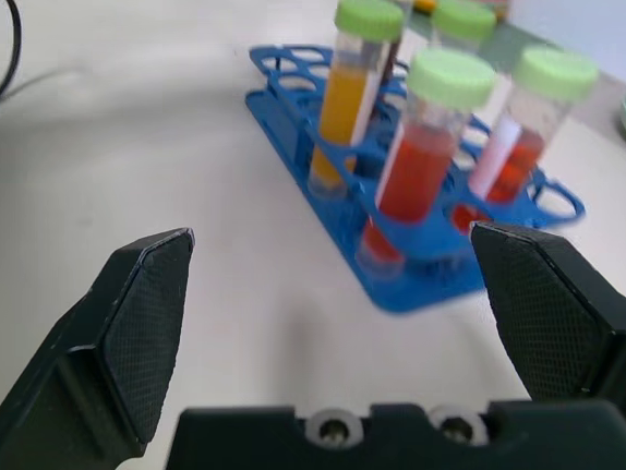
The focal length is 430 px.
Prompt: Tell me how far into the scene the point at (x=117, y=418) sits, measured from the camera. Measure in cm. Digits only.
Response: 6.5

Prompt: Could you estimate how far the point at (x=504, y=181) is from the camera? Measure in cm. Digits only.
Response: 22.3

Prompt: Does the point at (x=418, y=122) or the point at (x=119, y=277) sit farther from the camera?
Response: point at (x=418, y=122)

